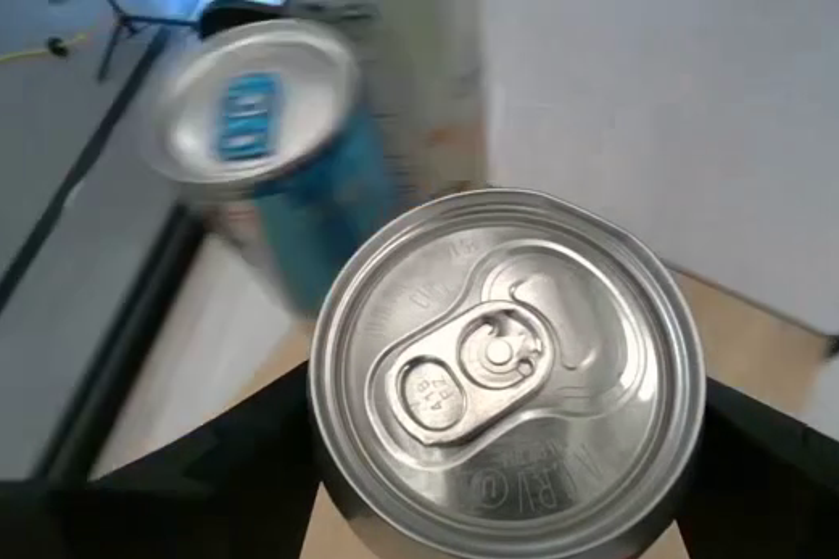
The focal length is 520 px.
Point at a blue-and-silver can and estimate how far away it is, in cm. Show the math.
Position in the image: (264, 139)
Edge pixels: (210, 223), (360, 71)
Size in pixels = sqrt((360 - 210)**2 + (223 - 71)**2) = 214 px
Real size ~ 5.1 cm
Distance from the camera = focal length * real size / size in pixels = 520 * 5.1 / 214 = 12.4 cm
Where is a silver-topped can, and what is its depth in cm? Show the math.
Position in the image: (508, 389)
Edge pixels: (311, 384), (704, 384)
Size in pixels = 704 - 311 = 393 px
Real size ~ 6.0 cm
Distance from the camera = focal length * real size / size in pixels = 520 * 6.0 / 393 = 7.9 cm
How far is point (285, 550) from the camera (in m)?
0.084
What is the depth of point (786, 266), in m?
0.267
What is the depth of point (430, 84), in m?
0.151
